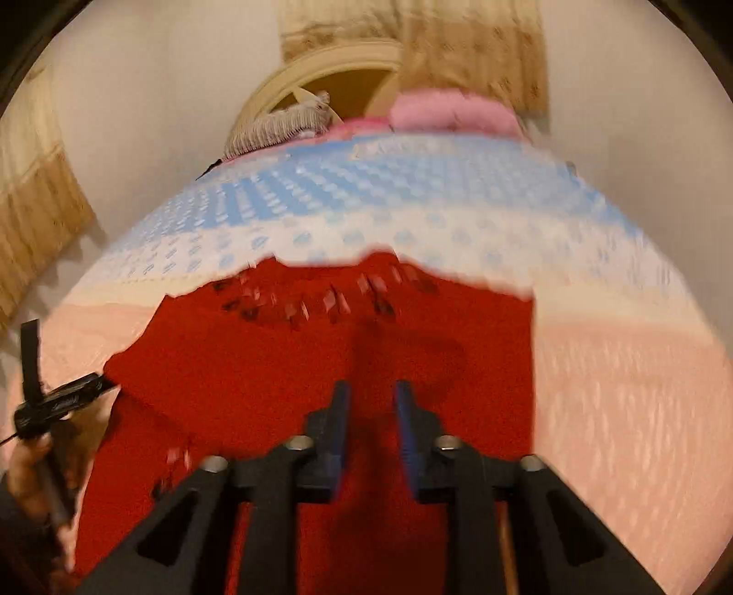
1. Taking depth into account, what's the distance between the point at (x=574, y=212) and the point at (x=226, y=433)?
Best guess: 0.572 metres.
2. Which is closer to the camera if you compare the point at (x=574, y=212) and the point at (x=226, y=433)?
Going with the point at (x=226, y=433).
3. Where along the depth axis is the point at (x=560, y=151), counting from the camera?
It's about 1.192 metres away.
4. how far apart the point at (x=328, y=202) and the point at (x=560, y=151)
I get 1.614 metres.
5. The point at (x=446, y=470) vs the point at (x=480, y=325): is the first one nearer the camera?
yes
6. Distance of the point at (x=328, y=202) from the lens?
It's roughly 0.471 metres from the lens.
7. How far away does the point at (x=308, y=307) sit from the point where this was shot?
Its depth is about 0.267 metres.
